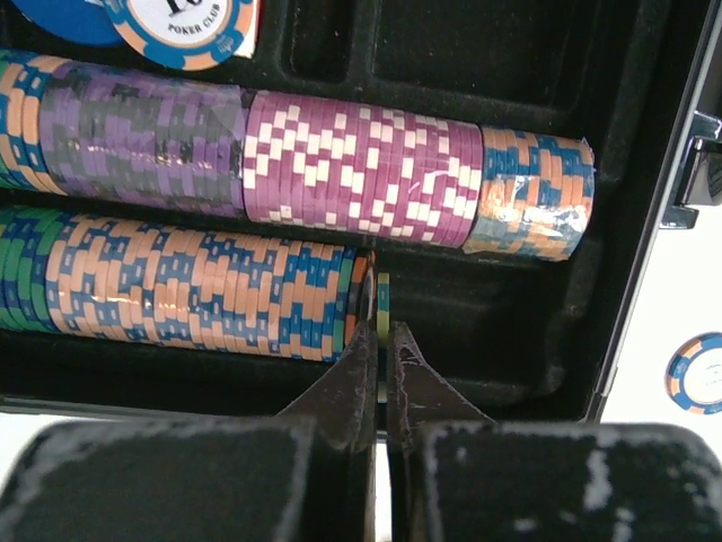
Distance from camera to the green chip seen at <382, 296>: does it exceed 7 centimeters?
Yes
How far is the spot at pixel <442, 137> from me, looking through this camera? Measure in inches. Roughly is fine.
5 inches
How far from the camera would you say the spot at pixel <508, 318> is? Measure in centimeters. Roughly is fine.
18 centimeters
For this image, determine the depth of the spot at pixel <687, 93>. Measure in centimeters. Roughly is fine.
13 centimeters
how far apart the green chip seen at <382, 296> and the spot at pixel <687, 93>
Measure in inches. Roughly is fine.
4 inches
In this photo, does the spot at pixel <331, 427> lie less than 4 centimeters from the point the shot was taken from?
No
